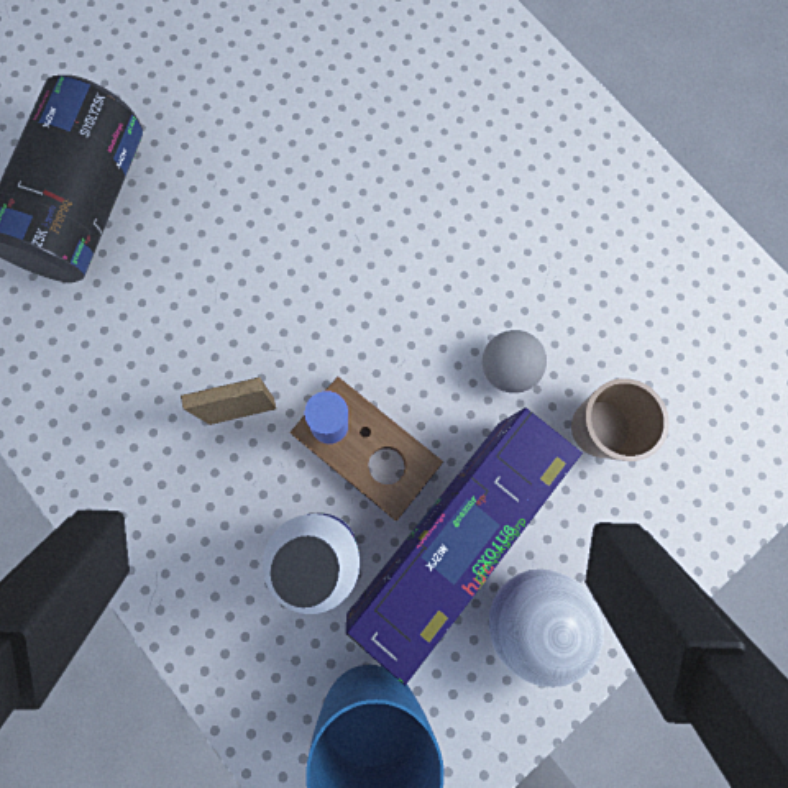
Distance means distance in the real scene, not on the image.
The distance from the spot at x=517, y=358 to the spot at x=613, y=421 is 92 mm.
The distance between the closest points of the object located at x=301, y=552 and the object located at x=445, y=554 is 14 mm.
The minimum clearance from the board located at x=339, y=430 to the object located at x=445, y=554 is 13 mm.
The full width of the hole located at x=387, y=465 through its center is 25 mm.
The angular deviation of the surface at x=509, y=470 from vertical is 90 deg.
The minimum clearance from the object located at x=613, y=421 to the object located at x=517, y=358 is 32 mm.
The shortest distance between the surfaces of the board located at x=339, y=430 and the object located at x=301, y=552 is 22 mm.
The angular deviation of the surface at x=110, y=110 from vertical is 43 deg.
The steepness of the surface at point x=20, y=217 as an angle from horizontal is 8 deg.
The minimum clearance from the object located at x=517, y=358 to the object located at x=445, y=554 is 18 mm.
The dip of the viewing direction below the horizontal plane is 78 deg.
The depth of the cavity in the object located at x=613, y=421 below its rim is 39 mm.
